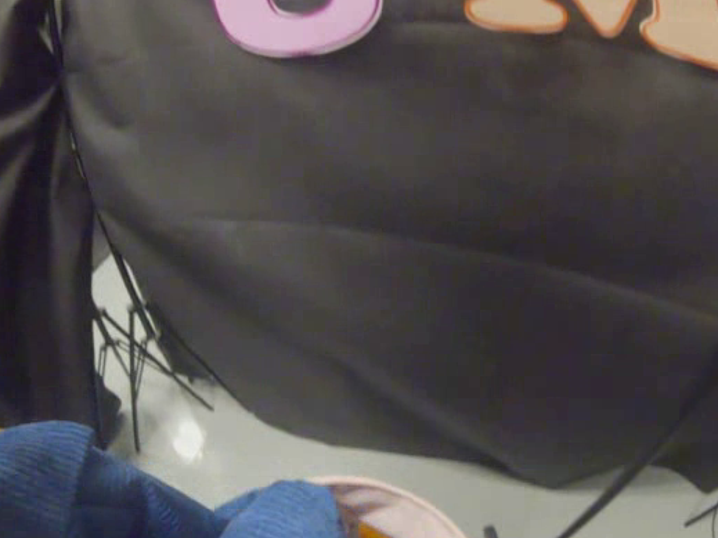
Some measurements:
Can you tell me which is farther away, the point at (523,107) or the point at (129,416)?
point at (129,416)

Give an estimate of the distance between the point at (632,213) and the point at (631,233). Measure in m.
0.030

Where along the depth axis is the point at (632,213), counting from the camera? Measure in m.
0.485

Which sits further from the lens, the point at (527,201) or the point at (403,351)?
point at (403,351)

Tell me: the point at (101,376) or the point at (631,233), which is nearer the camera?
point at (631,233)

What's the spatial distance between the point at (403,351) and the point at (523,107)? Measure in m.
0.478

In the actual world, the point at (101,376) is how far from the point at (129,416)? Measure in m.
0.179

